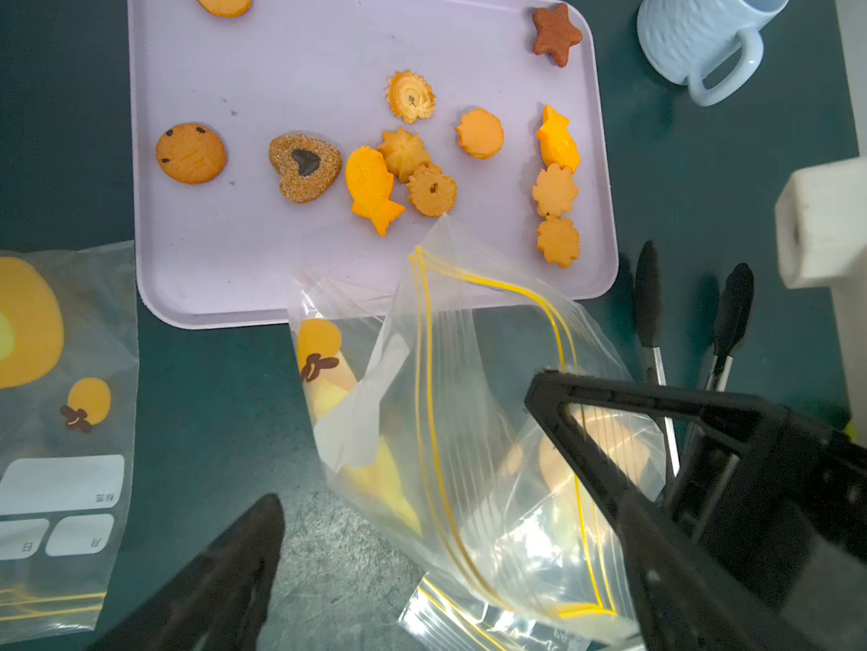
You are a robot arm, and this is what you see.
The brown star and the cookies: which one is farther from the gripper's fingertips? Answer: The brown star.
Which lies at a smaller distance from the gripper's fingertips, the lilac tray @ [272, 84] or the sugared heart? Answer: The sugared heart.
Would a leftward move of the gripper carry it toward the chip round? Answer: Yes.
